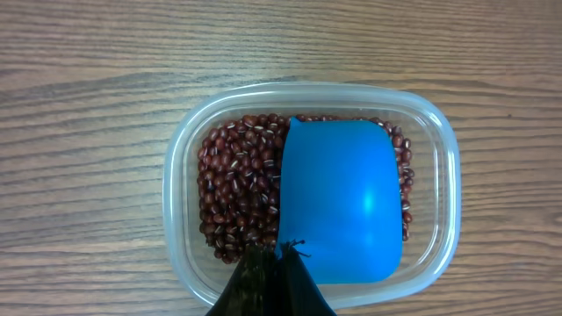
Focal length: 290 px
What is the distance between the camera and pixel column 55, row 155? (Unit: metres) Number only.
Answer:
0.191
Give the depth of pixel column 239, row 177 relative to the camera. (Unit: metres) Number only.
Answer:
0.164
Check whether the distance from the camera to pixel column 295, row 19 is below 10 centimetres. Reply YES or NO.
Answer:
NO.
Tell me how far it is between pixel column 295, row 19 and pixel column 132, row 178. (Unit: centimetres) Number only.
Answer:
16.7
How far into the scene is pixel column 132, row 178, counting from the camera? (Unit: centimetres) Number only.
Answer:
20.0
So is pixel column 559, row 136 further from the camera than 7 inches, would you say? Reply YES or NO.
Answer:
YES.
